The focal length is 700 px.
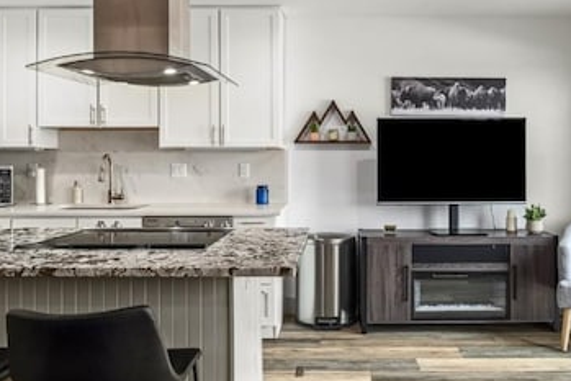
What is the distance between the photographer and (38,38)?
5136 millimetres

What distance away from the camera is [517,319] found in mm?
4953

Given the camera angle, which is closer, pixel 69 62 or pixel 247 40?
pixel 69 62

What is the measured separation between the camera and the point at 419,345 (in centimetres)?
463

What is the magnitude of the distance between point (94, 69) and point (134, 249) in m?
0.88

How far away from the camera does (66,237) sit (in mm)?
2971

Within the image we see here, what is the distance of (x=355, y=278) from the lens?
5282 millimetres

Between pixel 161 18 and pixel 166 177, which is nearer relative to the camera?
pixel 161 18

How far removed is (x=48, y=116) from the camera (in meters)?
5.14

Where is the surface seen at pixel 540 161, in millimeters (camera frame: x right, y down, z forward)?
(2016, -231, 5467)

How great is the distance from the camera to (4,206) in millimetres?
5000

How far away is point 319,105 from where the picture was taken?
18.0 ft

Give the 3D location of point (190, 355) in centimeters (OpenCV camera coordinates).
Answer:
(-31, 54, 226)

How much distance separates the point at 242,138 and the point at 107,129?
3.60 feet

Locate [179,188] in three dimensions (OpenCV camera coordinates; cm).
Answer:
(-83, -1, 548)

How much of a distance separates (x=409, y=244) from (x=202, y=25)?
85.8 inches

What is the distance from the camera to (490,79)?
17.8ft

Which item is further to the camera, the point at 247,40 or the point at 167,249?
the point at 247,40

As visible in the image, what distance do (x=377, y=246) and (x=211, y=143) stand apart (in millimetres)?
1421

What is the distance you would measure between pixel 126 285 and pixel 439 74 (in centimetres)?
369

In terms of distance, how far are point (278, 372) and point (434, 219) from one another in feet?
6.73
